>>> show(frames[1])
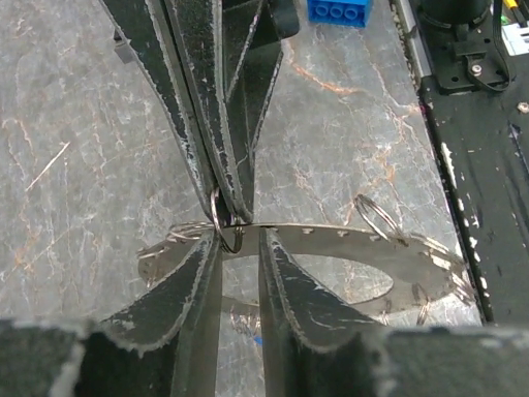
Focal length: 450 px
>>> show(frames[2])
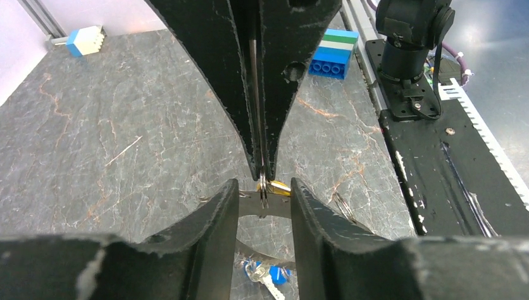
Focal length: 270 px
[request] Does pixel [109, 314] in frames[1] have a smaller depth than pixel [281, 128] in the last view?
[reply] No
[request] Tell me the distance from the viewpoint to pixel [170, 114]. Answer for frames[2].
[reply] Approximately 46.5 cm
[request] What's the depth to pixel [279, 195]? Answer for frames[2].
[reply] Approximately 15.9 cm
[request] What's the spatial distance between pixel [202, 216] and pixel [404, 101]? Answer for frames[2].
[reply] Approximately 39.2 cm
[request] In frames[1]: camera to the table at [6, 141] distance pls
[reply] Approximately 49.7 cm
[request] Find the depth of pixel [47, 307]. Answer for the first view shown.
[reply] Approximately 40.1 cm
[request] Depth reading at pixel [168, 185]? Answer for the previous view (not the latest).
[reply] Approximately 43.6 cm
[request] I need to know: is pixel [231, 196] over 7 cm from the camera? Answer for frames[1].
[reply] Yes
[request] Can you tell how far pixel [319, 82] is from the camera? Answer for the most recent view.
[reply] Approximately 46.5 cm
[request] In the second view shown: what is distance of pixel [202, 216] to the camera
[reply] Approximately 9.5 cm
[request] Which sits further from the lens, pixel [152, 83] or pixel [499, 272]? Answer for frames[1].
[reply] Pixel [499, 272]
